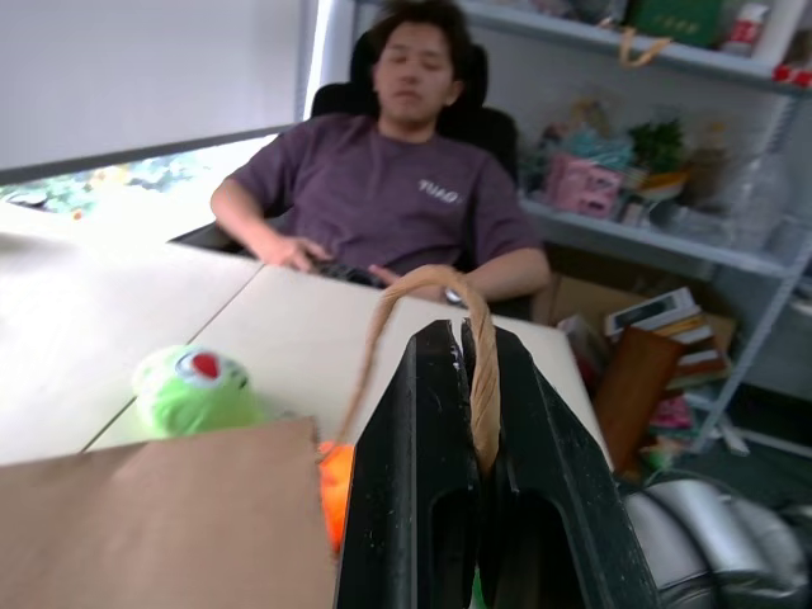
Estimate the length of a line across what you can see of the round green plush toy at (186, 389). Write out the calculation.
True size ≈ 7.5 cm
Opposite edges: (136, 398), (247, 380)
Size in the image = √((247 − 136)² + (398 − 380)²) = 112 px
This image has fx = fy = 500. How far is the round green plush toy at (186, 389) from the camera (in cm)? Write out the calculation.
Distance = focal length × true size / size in the image = 500 × 7.5 / 112 = 33.5 cm
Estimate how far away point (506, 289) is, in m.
0.907
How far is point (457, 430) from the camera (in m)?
0.064
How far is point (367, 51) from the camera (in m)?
1.119
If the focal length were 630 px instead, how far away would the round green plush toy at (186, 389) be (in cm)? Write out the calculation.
Distance = focal length × true size / size in the image = 630 × 7.5 / 112 = 42.2 cm
